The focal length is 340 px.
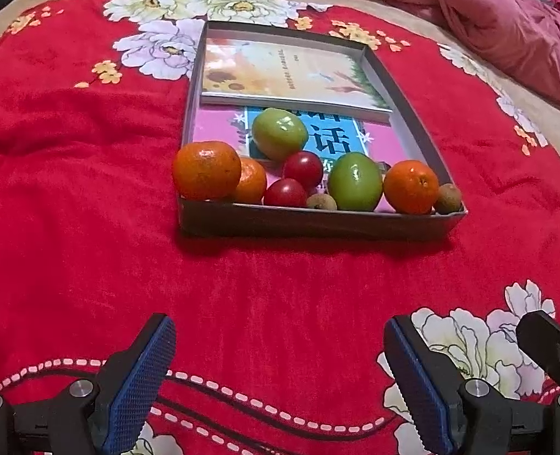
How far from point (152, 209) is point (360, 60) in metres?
0.35

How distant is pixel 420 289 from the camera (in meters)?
0.24

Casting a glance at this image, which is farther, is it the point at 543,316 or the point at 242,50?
the point at 242,50

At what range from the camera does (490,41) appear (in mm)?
569

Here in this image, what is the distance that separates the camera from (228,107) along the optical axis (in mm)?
312

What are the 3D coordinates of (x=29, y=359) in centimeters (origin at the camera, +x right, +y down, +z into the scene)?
(-15.4, 8.0, 15.4)

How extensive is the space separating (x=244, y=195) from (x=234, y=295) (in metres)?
0.07

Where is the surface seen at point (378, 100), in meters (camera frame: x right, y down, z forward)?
(0.111, -0.144, 0.355)

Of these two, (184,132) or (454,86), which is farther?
(454,86)

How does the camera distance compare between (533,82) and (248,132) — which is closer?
(248,132)

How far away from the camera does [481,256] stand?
265mm

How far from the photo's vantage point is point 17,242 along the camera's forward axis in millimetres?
187

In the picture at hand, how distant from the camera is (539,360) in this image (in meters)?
0.10

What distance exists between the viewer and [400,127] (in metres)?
0.35

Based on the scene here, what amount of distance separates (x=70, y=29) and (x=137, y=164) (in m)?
0.30

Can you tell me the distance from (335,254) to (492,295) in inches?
5.69

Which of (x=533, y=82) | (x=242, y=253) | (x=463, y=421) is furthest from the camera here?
(x=533, y=82)

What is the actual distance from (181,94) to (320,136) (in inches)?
5.69

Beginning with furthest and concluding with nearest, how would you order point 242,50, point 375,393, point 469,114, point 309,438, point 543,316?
1. point 469,114
2. point 242,50
3. point 375,393
4. point 309,438
5. point 543,316

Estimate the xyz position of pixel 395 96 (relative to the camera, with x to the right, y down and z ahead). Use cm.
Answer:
(13.4, -15.4, 36.0)

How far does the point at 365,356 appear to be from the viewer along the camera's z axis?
20.3 centimetres

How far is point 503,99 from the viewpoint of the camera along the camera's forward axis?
0.46 meters

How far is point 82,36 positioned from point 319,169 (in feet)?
1.21
